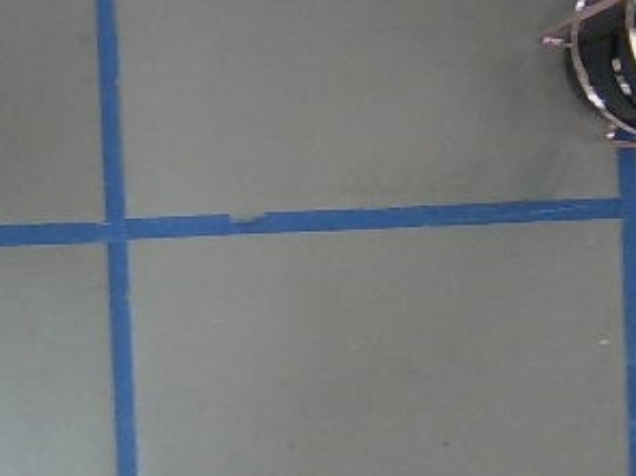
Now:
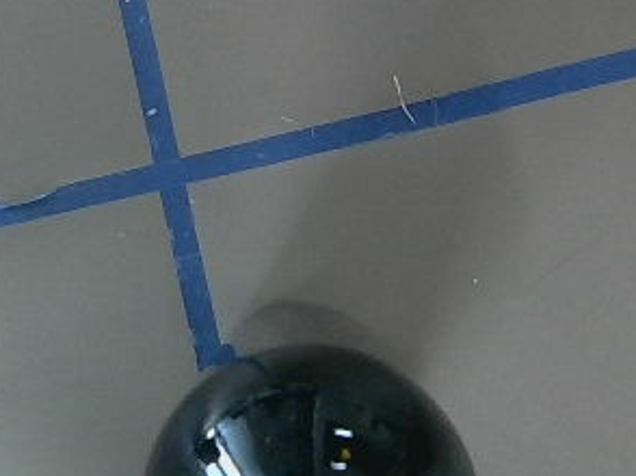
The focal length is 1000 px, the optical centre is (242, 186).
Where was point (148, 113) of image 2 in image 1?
out of view
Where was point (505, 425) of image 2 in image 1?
out of view
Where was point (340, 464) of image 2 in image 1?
moved
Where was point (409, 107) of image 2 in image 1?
out of view
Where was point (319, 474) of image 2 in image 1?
moved
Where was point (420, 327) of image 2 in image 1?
out of view
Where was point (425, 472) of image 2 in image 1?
moved
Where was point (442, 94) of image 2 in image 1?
out of view
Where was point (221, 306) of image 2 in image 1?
out of view
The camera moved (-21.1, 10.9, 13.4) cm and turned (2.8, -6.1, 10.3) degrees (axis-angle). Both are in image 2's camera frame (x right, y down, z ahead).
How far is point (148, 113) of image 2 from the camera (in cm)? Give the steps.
Match in image 1: out of view, so can't triangulate
Estimated depth ≈ 36.9 cm
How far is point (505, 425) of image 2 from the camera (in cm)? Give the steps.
Match in image 1: out of view, so can't triangulate
Estimated depth ≈ 35.5 cm
